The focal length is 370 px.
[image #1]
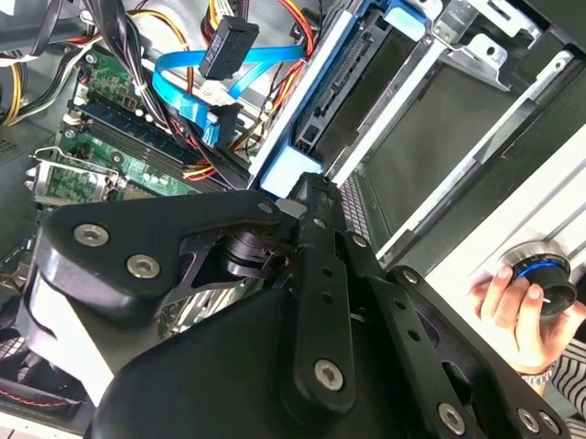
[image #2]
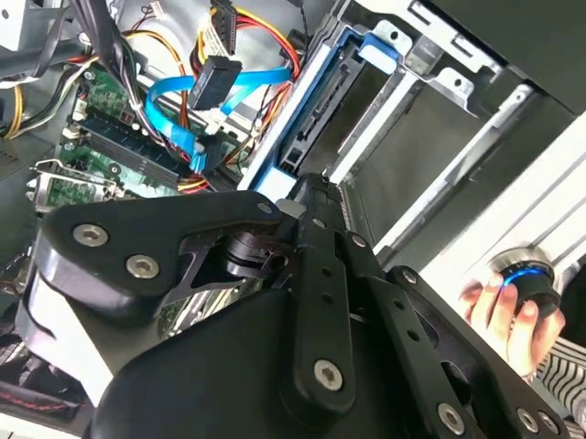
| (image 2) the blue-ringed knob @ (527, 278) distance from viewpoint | 37.4 cm |
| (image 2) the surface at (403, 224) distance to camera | 18.6 cm |
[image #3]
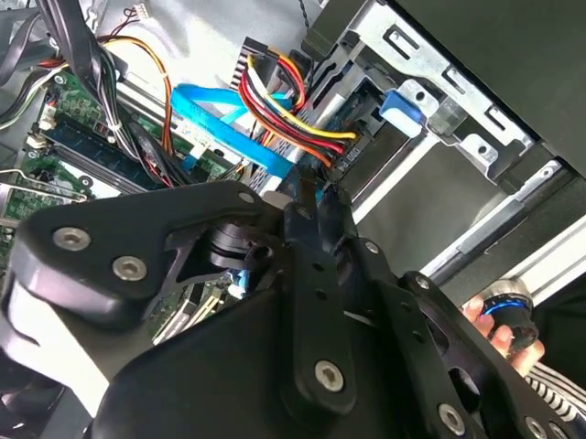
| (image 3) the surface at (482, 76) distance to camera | 11.4 cm |
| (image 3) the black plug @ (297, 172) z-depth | 15.0 cm |
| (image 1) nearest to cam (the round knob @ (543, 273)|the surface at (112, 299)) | the surface at (112, 299) |
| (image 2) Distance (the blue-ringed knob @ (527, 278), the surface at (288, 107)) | 33.7 cm |
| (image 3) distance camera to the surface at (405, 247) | 22.2 cm |
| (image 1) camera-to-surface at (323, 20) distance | 23.1 cm |
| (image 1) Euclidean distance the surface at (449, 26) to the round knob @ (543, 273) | 31.6 cm |
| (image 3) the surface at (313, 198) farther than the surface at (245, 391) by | 7.2 cm |
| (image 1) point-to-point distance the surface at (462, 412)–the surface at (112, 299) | 6.8 cm |
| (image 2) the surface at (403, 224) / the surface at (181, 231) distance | 13.1 cm |
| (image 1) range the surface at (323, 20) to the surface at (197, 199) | 18.6 cm |
